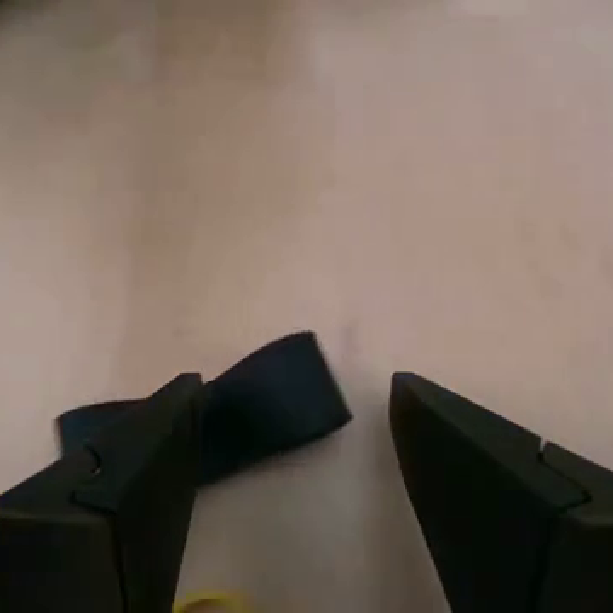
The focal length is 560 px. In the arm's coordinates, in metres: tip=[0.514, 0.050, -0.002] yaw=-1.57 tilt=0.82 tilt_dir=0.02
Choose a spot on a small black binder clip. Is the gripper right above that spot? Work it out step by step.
Small black binder clip: pixel (271, 401)
Going straight down, the gripper lands at: (304, 399)
Gap right in the image: about -0.007 m
Gap up in the image: about 0.000 m
Image right, in the arm's axes = (cos(yaw), sin(yaw)) = (cos(-1.57), sin(-1.57)) = (0.001, -1.000)
Image up, in the arm's axes = (-sin(yaw), cos(yaw)) = (1.000, 0.001)
Move = gap right * image right + gap up * image up = -0.007 * (0.001, -1.000) + 0.000 * (1.000, 0.001) = (0.000, 0.007) m
New position = tip + move = (0.514, 0.050) + (0.000, 0.007) = (0.514, 0.057) m
Distance to move = sqrt(0.000^2 + 0.007^2) = 0.007 m
Lined up (within 0.02 m)? 0.007 < 0.02, so yes
